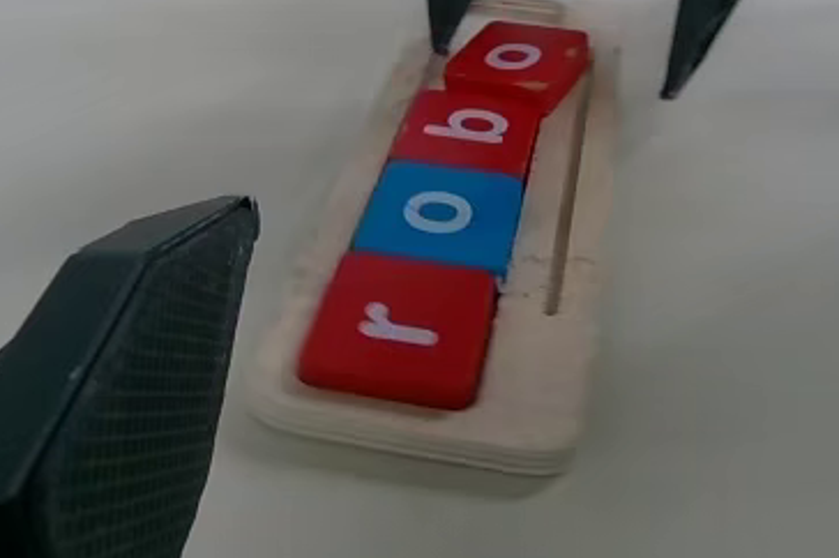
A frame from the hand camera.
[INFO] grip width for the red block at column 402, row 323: 3.4 cm.
